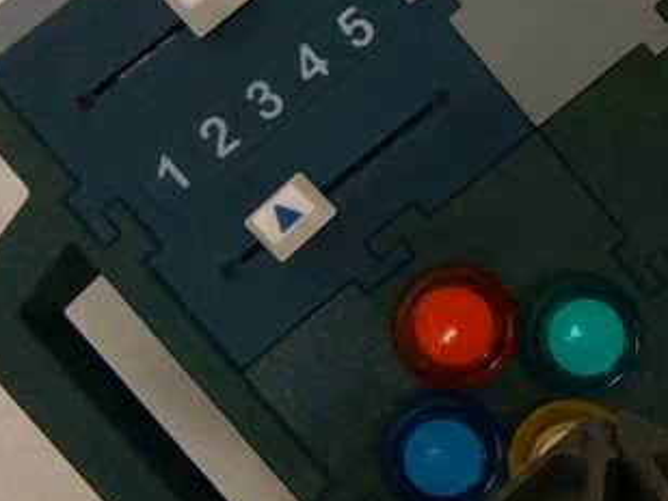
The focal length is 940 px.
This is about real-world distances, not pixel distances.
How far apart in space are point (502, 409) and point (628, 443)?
0.13 m

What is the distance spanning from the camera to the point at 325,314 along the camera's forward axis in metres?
0.25

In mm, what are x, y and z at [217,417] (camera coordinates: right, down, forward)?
(-36, 56, 323)

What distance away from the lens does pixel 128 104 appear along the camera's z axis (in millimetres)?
257

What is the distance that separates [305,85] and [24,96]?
0.07 metres

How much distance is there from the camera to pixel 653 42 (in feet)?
0.79

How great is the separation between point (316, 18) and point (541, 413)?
11.8cm

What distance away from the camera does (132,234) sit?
255mm

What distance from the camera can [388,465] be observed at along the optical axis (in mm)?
241

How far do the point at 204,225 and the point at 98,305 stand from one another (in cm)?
8.4

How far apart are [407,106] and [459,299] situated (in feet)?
0.17

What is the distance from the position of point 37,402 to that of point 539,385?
0.13 meters

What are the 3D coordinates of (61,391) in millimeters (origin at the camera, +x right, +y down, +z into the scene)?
(-66, 36, 256)

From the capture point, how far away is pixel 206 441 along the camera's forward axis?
324 millimetres

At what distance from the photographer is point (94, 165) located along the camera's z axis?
257mm

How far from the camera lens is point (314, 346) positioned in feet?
0.82

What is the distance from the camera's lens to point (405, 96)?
0.816ft

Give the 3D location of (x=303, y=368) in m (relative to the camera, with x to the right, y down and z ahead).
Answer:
(-0.007, 0.031, 0.249)
